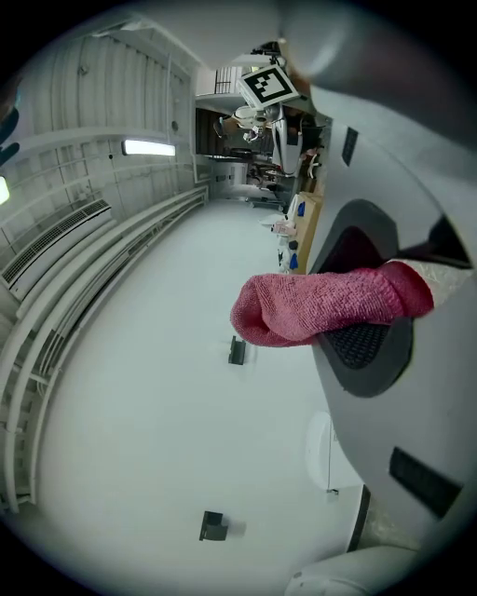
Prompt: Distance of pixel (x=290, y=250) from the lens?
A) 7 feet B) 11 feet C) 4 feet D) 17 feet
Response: C

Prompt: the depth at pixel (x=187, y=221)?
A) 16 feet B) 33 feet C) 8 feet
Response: C

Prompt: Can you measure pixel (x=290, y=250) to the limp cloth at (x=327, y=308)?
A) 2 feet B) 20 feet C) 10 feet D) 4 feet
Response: D

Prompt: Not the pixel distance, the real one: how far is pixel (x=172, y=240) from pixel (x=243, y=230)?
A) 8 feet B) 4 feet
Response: B

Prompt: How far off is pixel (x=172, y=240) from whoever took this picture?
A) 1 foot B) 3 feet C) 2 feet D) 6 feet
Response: D

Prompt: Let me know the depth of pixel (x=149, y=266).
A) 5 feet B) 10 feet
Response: A

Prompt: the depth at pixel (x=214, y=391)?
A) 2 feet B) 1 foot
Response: A

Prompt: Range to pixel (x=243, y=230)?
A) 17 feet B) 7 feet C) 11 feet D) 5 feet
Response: B

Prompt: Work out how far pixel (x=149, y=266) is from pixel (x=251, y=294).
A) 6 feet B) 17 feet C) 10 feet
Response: A

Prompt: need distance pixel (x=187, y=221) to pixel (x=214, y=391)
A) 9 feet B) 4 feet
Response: A

